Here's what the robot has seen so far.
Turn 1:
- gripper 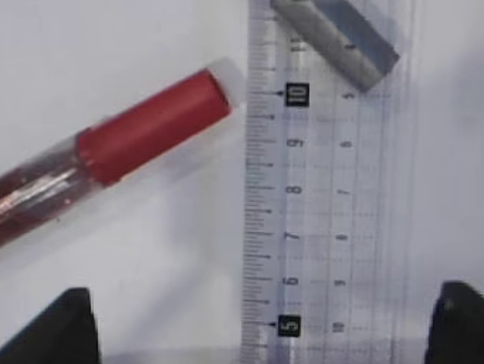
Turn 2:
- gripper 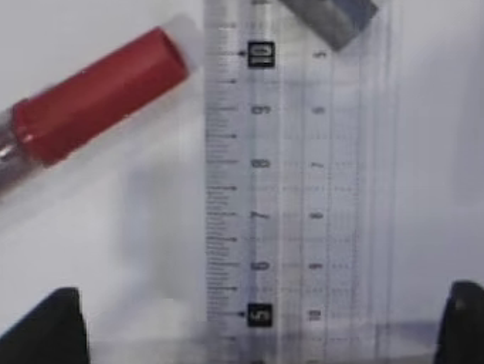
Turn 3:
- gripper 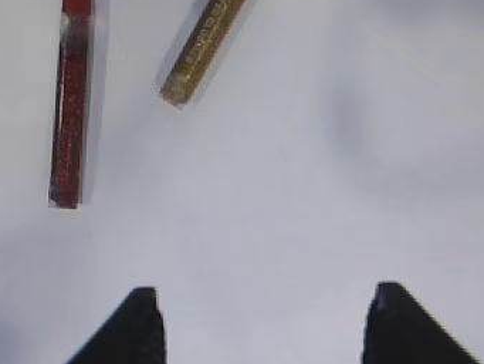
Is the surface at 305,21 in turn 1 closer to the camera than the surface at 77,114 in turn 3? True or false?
True.
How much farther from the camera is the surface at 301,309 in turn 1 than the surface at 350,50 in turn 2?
0.021 m.
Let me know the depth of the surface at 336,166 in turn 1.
0.151 m.
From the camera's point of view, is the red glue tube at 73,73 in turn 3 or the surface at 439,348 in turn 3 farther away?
The red glue tube at 73,73 in turn 3.
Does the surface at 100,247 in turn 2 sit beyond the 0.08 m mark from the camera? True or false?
True.
